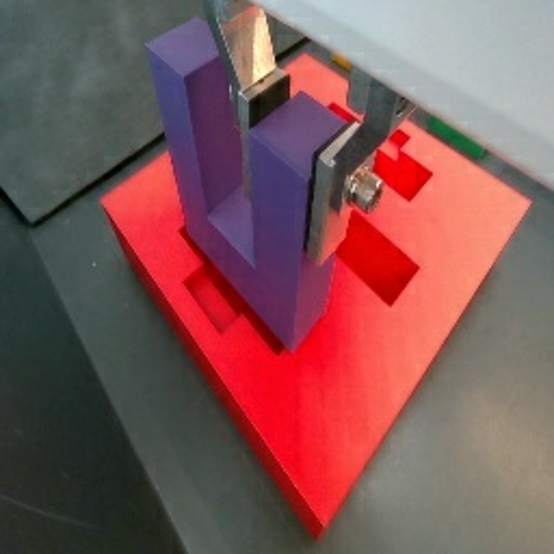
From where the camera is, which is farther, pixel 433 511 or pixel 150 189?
pixel 150 189

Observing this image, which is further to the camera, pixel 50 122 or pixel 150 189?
pixel 50 122

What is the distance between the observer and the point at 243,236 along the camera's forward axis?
19.5cm

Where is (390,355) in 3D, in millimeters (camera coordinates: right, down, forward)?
(69, 33, 195)

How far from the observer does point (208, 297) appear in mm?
229

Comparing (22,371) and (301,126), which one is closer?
(301,126)

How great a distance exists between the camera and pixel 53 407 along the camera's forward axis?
0.19m

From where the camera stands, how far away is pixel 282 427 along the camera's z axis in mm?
178

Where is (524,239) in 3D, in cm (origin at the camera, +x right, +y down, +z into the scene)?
(22.7, -2.7, 29.9)

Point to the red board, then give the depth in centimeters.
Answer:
(364,399), 18.4 centimeters

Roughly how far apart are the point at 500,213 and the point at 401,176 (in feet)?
0.25

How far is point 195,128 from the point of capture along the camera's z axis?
0.550ft

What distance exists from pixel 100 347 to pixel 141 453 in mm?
76

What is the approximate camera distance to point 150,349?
26.1cm

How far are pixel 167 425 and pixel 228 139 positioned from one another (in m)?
0.15

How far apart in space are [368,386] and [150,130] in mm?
306

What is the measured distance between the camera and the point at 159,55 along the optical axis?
0.16 meters

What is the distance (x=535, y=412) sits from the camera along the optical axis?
0.754 ft
